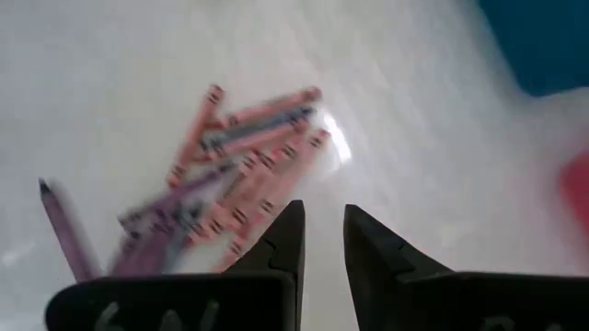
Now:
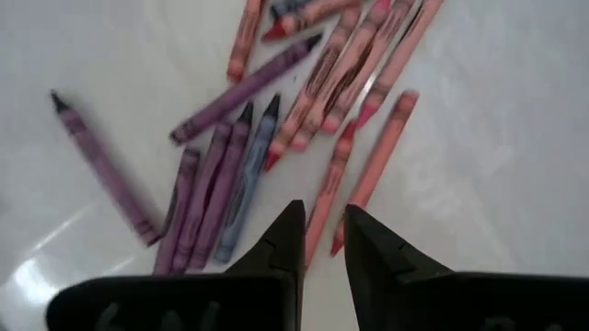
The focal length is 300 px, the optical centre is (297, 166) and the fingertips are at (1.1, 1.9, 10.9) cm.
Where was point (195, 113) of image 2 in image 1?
[140, 207]
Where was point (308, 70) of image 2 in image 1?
[223, 185]
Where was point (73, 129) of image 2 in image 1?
[47, 206]
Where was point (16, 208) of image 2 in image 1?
out of view
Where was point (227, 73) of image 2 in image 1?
[167, 182]
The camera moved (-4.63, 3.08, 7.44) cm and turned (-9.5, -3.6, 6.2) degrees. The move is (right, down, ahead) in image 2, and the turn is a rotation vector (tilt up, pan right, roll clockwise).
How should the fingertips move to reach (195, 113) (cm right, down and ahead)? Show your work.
Same point in image 1: (140, 207)
Lens distortion: small
Without the rotation = (140, 207) rotated by (9.5, 3.6, -6.2) degrees = (168, 172)
Shift in y = 172 - 113 = 59 px
Pixels from centre = 172 - 166 = 6 px
Depth = (focal length * move down - pixels from centre * move ahead) / shift = (300 * 3.08 - 6 * 7.44) / 59 = (924 - 44.64) / 59 = 879.36 / 59 = 14.9 cm
Right of the camera = (x - centre x) * depth / focal length = (195 - 297) * 14.9 / 300 = -5.1 cm
Down from the camera = (y - centre y) * depth / focal length = (113 - 166) * 14.9 / 300 = -2.6 cm
Offset = (right, down, depth) - fingertips = (-5.1, -2.6, 14.9) - (1.1, 1.9, 10.9) = (-6.2, -4.5, 4.0) cm
Between the fingers? no
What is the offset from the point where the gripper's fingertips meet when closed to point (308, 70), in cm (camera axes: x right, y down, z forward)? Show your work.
Same point in image 1: (223, 185)
Lens distortion: small
Without the rotation = (223, 185) rotated by (9.5, 3.6, -6.2) degrees = (242, 142)
Shift in y = 142 - 70 = 72 px
Pixels from centre = 142 - 166 = -24 px
Depth = (focal length * move down - pixels from centre * move ahead) / shift = (300 * 3.08 - (-24) * 7.44) / 72 = (924 - (-178.56)) / 72 = 1102.56 / 72 = 15.3 cm
Right of the camera = (x - centre x) * depth / focal length = (308 - 297) * 15.3 / 300 = 0.6 cm
Down from the camera = (y - centre y) * depth / focal length = (70 - 166) * 15.3 / 300 = -4.9 cm
Offset = (right, down, depth) - fingertips = (0.6, -4.9, 15.3) - (1.1, 1.9, 10.9) = (-0.5, -6.8, 4.4) cm
Between the fingers? no
